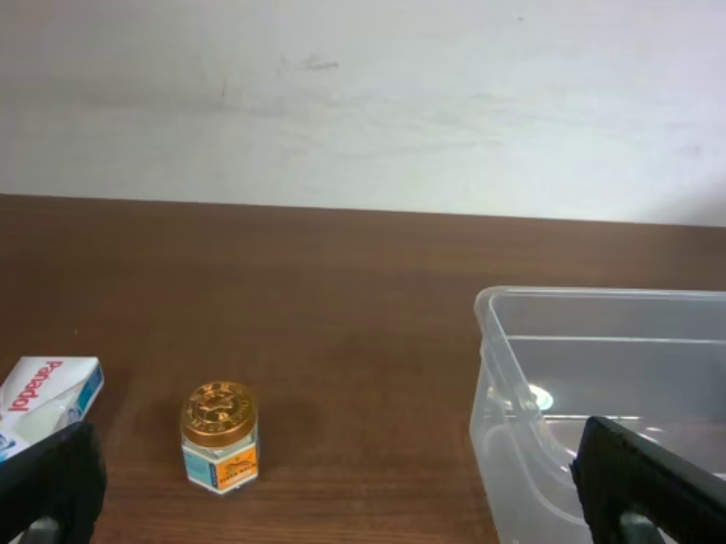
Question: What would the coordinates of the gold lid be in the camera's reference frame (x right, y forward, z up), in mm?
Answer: [-68, 262, -71]

